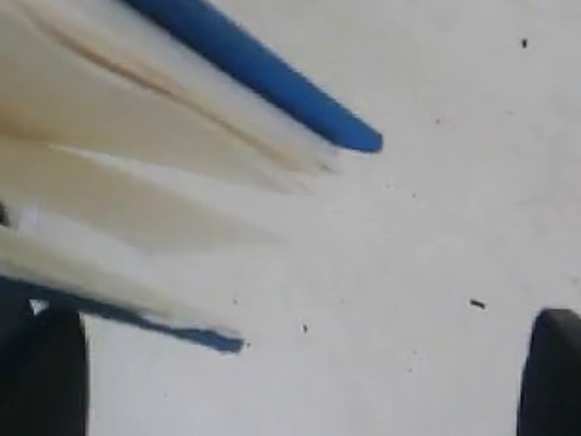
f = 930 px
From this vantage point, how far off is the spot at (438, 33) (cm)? 24.5
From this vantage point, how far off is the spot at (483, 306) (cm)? 22.5
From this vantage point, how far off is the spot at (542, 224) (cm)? 21.1
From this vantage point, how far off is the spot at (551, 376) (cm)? 10.8
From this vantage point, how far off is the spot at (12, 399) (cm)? 9.3
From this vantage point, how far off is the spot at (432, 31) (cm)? 24.7
